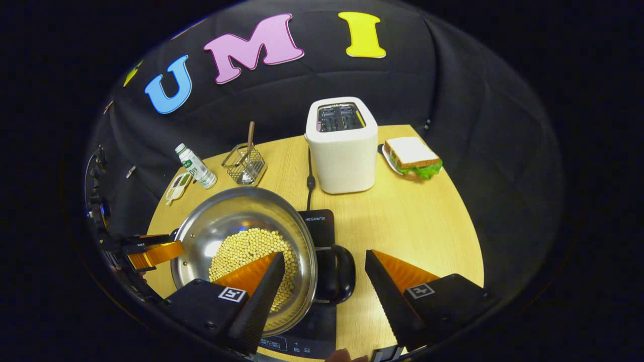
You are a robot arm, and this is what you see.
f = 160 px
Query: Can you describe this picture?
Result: A gripper with orange fingers is held over a wooden table with a metal pan of small yellowish pieces, a white toaster, a sandwich, a wire basket and a bottle, with colourful letters on a dark backdrop behind.
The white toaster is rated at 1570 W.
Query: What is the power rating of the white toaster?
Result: The white toaster is rated at 1570 W.
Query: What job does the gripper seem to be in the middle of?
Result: It seems to be doing a kitchen task with a pan, though the exact step isn't clear.
Query: the white toaster at column 342, row 146 how wide
I need it in metres. Answer in a sentence.
Result: A gripper closing on the white toaster at column 342, row 146 needs an opening of about 0.111 m.
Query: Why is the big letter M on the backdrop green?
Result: The letter M isn't green; it is pinkish purple.
